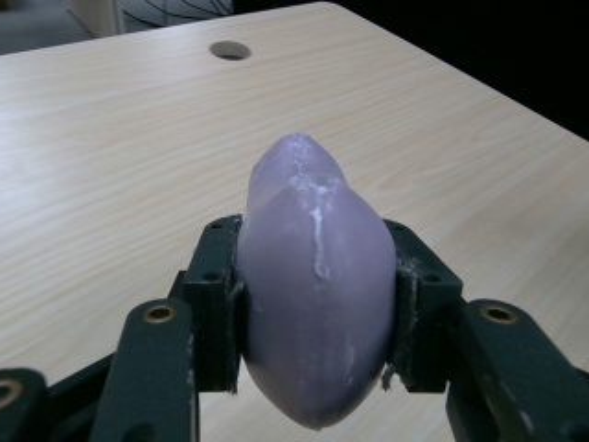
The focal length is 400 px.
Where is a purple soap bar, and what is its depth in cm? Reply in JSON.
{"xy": [317, 258], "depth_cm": 7.0}
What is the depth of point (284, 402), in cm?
7.9
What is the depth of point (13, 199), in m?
0.28
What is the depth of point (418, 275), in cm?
7.8
